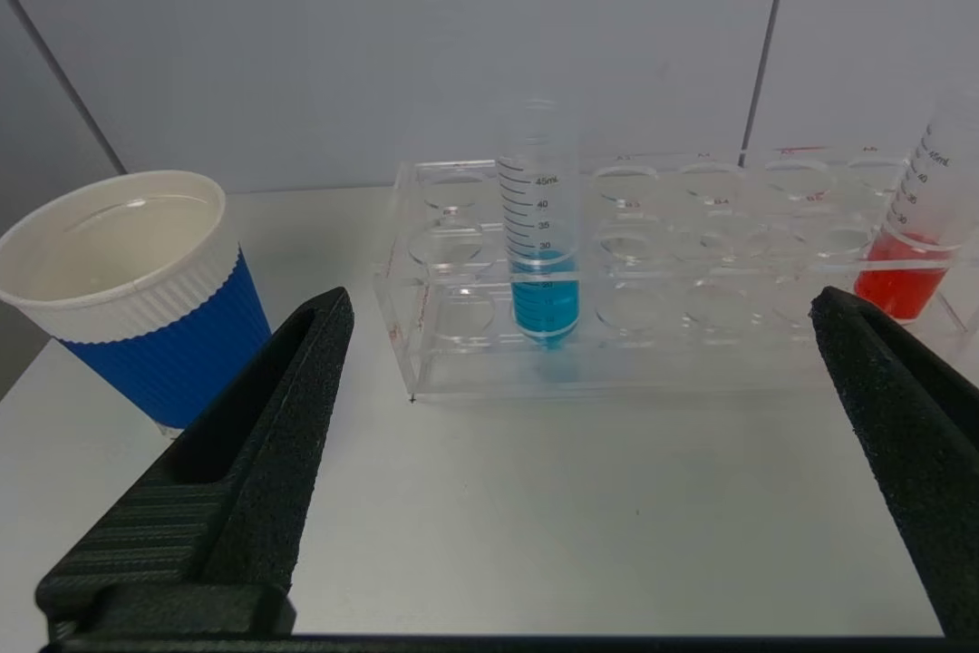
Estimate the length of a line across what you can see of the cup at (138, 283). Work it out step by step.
True size ≈ 8.6 cm
Opposite edges: (78, 357), (219, 185)
Size in pixels = √((219 − 78)² + (357 − 185)²) = 222 px
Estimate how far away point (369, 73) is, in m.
0.347
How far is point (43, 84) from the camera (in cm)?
37.1
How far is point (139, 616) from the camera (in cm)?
5.8
